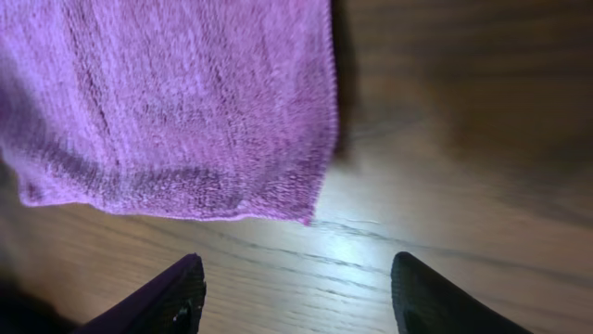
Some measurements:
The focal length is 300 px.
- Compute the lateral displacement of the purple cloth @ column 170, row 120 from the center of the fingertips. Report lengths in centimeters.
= left: 7.5
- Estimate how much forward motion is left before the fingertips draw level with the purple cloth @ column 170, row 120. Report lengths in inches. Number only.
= 4.0
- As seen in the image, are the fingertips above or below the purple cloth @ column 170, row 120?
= below
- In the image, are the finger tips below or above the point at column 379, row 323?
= above
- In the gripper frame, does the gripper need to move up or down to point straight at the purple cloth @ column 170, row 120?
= up
